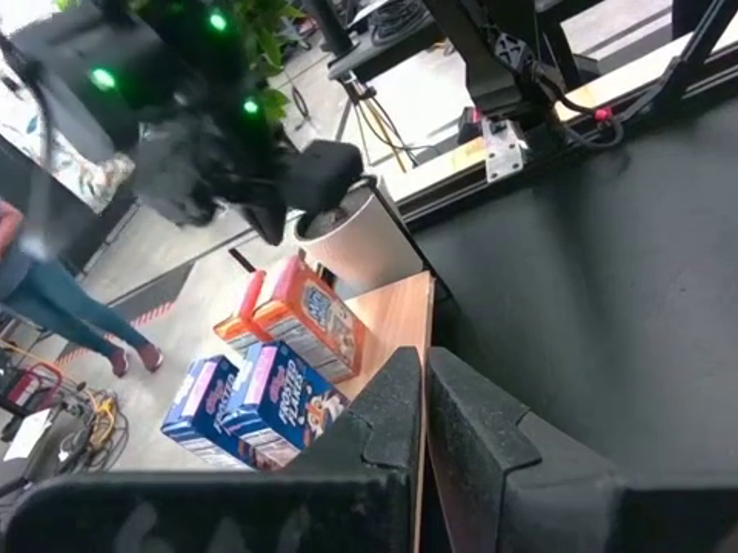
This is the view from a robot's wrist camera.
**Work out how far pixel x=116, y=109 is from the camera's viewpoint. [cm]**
~27 cm

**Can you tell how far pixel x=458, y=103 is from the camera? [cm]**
~288 cm

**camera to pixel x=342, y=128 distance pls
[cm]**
~349 cm

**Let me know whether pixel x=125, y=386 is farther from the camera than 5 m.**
No

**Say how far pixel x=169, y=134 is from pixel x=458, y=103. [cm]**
~279 cm

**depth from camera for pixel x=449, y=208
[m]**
~0.70 m

